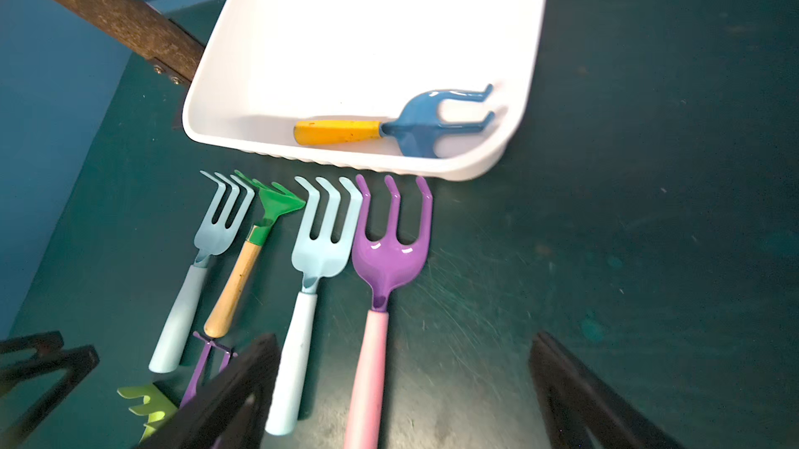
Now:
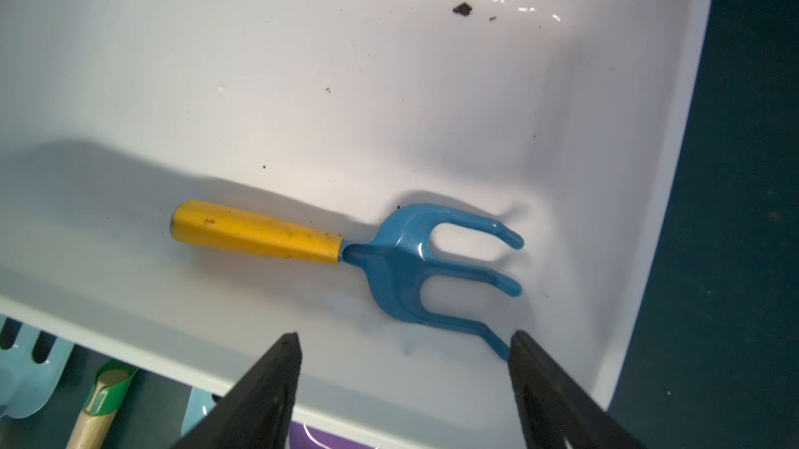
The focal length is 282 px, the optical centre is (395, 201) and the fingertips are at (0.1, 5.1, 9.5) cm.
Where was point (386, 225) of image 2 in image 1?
[406, 109]
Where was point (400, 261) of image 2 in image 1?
[419, 129]
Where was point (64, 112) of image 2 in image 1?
[248, 102]
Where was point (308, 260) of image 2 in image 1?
[363, 137]
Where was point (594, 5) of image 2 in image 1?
out of view
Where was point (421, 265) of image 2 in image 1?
[432, 129]
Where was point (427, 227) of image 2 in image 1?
[434, 104]
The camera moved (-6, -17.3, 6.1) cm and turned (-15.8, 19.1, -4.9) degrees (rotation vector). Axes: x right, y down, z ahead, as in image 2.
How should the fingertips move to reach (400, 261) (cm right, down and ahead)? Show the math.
Same point in image 1: (419, 129)
Lens distortion: small
Without the rotation = (419, 129) rotated by (15.8, -19.1, 4.9) degrees = (331, 32)
Disparity in y = 32 - 261 = -229 px
Pixels from centre = 32 - 201 = -169 px
Depth = (focal length · move down - pixels from centre · move ahead) / disparity = (282 · (-17.3) - (-169) · 6.1) / (-229) = (-4878.6 - (-1030.9)) / (-229) = -3847.7 / (-229) = 16.8 cm
Right of the camera ≈ 0.3 cm
Down from the camera ≈ 3.4 cm
Offset = (right, down, depth) - fingertips = (0.3, 3.4, 16.8) - (0.1, 5.1, 9.5) = (0.2, -1.7, 7.3) cm
Between the fingers? no
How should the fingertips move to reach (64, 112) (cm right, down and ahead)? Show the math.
Same point in image 1: (248, 102)
Lens distortion: small
Without the rotation = (248, 102) rotated by (15.8, -19.1, 4.9) degrees = (64, -78)
Disparity in y = -78 - 112 = -190 px
Pixels from centre = -78 - 201 = -279 px
Depth = (focal length · move down - pixels from centre · move ahead) / disparity = (282 · (-17.3) - (-279) · 6.1) / (-190) = (-4878.6 - (-1701.9)) / (-190) = -3176.7 / (-190) = 16.7 cm
Right of the camera ≈ -19.8 cm
Down from the camera ≈ -4.9 cm
Offset = (right, down, depth) - fingertips = (-19.8, -4.9, 16.7) - (0.1, 5.1, 9.5) = (-19.9, -10.0, 7.2) cm
Between the fingers? no
